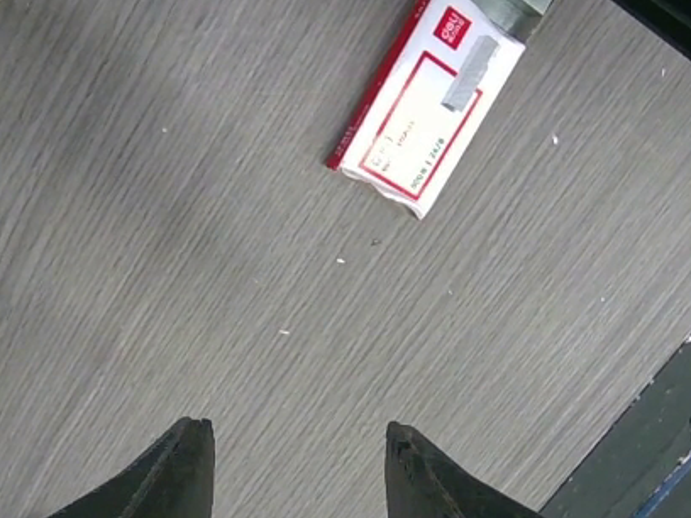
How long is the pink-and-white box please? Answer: 65 mm
